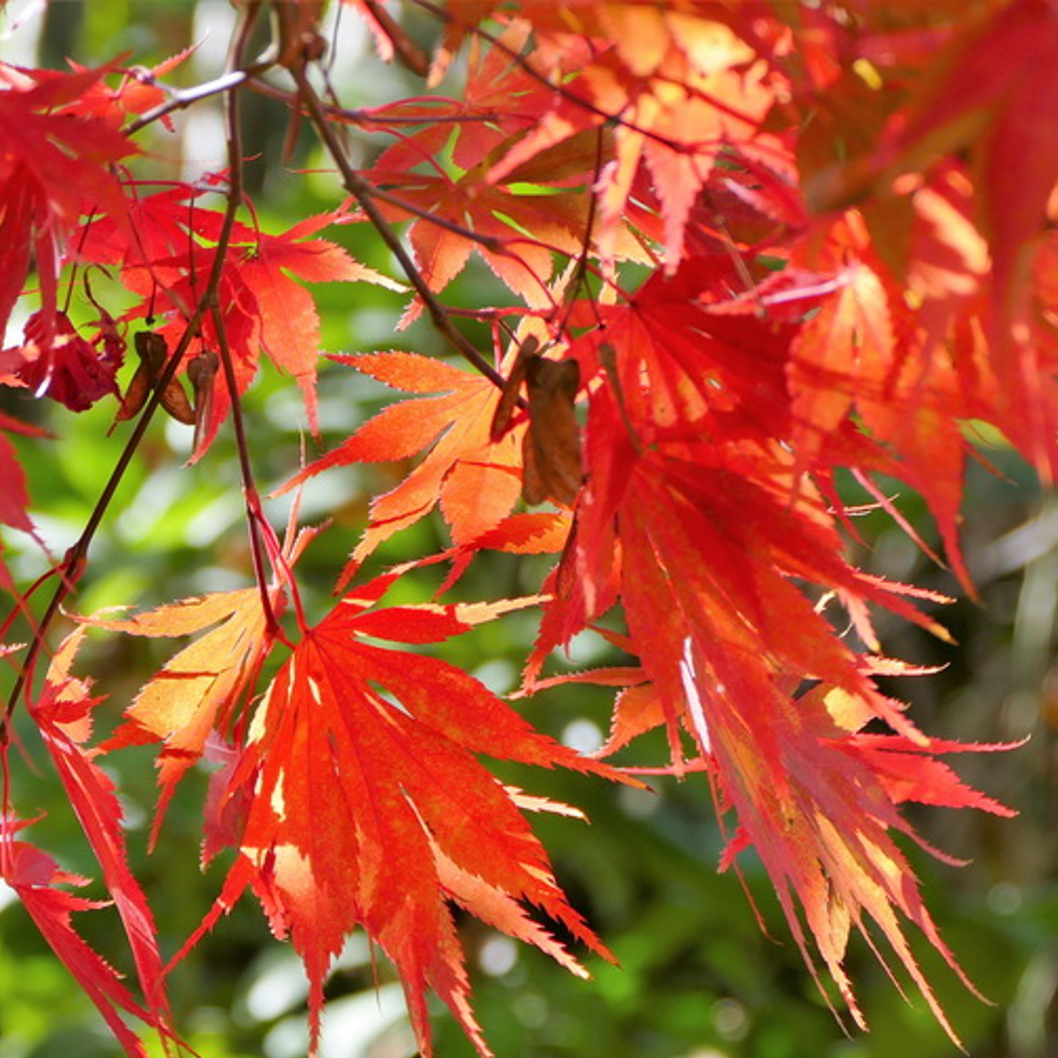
Along the camera's viewing axis, the orange maple leaf at (392, 806) is 15 inches out.
distance from the thin branch at (388, 234) to pixel (434, 425) is roughly 2 inches
The z-distance from the camera to the thin branch at (388, 234) is 14 inches.
The z-distance from the camera to the maple seed at (552, 434) is 13 inches.
